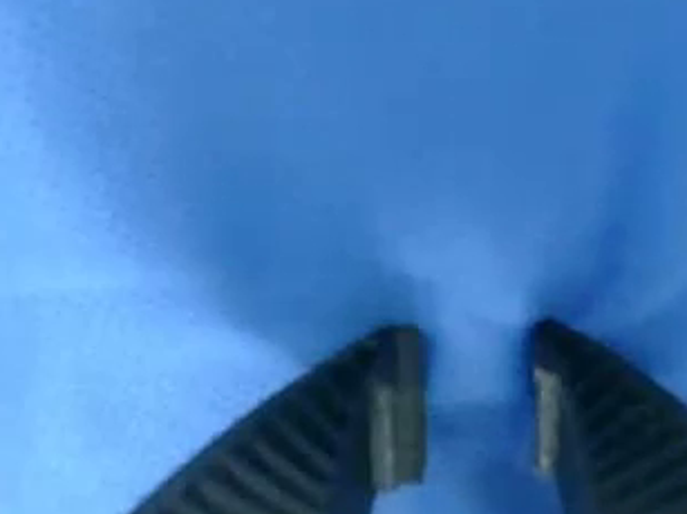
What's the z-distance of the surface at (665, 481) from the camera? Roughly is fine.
95 mm
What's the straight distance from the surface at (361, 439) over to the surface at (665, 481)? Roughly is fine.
34 mm
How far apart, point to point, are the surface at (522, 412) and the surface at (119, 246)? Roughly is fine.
54 mm
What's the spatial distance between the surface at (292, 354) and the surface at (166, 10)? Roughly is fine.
45 mm
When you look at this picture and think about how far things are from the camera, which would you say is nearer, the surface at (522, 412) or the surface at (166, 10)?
The surface at (166, 10)
